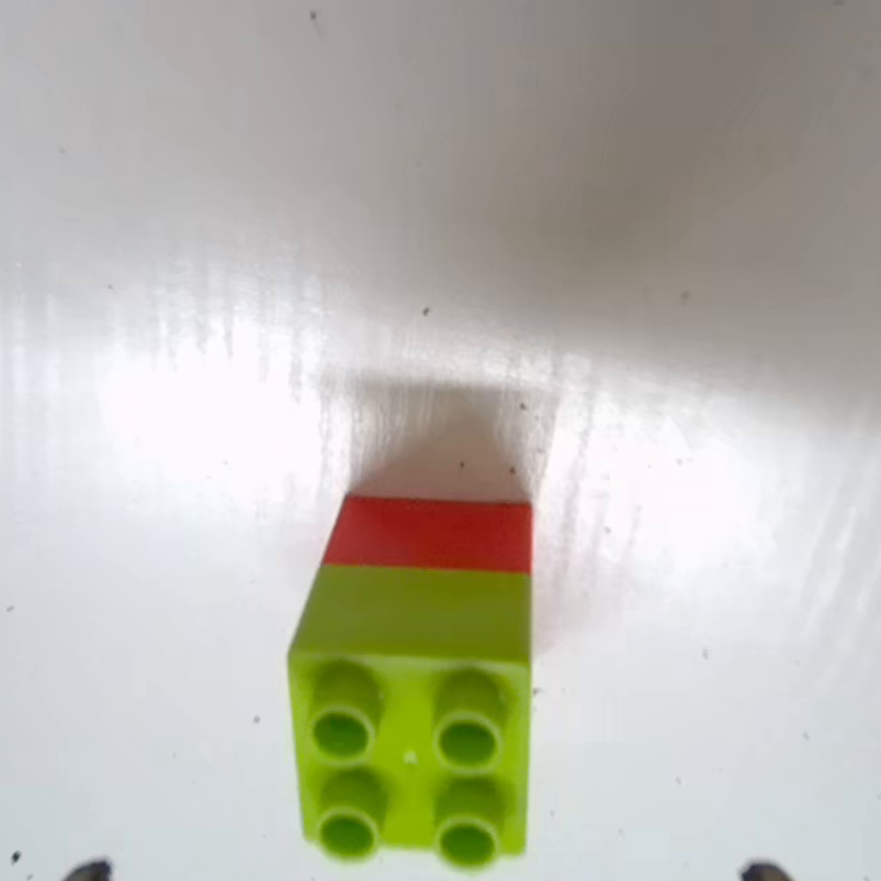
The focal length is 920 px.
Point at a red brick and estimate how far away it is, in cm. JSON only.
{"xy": [428, 531], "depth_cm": 14.3}
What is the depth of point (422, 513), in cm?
14.7
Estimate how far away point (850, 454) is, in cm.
14.3
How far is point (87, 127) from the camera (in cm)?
13.3
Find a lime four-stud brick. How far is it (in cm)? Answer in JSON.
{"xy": [412, 726], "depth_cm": 12.2}
